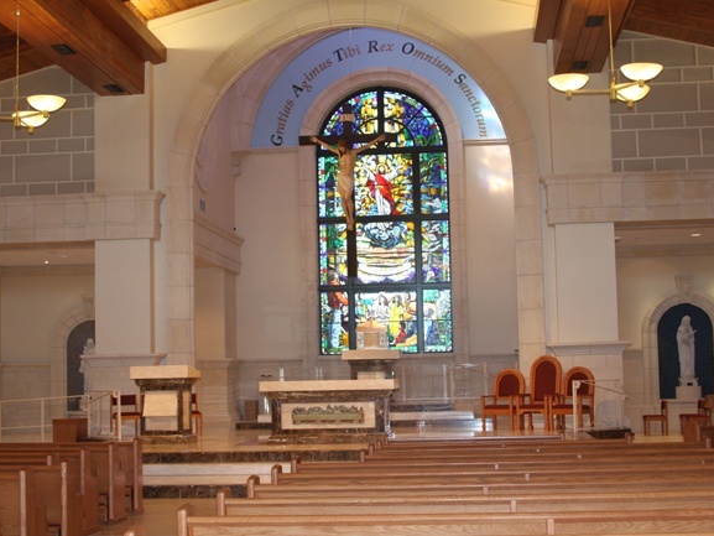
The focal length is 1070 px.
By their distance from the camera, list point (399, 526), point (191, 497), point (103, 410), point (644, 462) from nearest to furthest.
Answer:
point (399, 526) < point (644, 462) < point (191, 497) < point (103, 410)

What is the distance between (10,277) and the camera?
54.7ft

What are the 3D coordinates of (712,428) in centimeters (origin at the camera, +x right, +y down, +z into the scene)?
(279, 126, 842)

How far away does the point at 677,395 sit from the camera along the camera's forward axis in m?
15.4

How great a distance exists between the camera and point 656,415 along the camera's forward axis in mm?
14696

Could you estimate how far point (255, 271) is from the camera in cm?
1810

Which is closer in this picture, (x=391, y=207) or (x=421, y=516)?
(x=421, y=516)

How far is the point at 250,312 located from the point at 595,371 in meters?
7.14

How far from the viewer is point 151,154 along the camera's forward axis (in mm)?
13614

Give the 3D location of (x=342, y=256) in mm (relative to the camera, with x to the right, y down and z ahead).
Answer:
(-255, -191, 18358)

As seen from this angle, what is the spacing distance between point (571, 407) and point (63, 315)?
844 centimetres

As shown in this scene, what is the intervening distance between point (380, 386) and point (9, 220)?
604 centimetres

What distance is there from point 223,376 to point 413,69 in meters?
6.10

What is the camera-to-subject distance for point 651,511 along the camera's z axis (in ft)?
11.1

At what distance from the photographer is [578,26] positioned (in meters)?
11.4

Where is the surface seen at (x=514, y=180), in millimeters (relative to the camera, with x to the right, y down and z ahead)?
(1951, -1091, 13281)

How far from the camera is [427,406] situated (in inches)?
580

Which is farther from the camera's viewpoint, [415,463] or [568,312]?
[568,312]

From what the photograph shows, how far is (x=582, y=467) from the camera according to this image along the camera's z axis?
555 cm

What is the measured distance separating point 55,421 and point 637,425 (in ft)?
27.9

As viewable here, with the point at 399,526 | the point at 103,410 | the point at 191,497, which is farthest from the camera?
the point at 103,410

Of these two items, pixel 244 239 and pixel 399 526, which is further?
pixel 244 239

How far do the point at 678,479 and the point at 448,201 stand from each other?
13.6m
